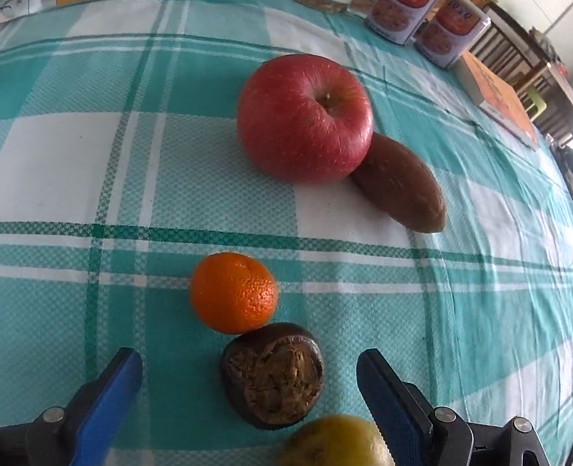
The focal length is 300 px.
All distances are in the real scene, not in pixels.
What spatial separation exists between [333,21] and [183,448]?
1.311ft

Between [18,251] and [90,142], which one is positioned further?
[90,142]

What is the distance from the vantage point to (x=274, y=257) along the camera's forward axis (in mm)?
145

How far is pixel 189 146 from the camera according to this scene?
0.506 feet

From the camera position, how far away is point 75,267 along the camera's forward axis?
0.11 metres

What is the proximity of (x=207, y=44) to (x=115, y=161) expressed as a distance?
0.13 m

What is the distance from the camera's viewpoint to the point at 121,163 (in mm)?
137

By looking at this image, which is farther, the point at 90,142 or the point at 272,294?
the point at 90,142

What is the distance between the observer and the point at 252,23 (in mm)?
231

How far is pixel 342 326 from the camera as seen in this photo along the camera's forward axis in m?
0.14

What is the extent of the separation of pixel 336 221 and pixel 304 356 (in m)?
0.08

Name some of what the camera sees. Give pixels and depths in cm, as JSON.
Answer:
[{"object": "checked tablecloth", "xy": [46, 165], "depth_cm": 12.2}]

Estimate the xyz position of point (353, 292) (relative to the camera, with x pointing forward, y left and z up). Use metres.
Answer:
(0.152, -0.035, -0.030)

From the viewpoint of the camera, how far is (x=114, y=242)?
0.12 metres

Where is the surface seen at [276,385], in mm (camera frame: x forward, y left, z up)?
(97, 3, -53)

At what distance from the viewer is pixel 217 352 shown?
4.66 inches

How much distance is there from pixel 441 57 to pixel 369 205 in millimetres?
330

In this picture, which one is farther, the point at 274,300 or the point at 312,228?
the point at 312,228
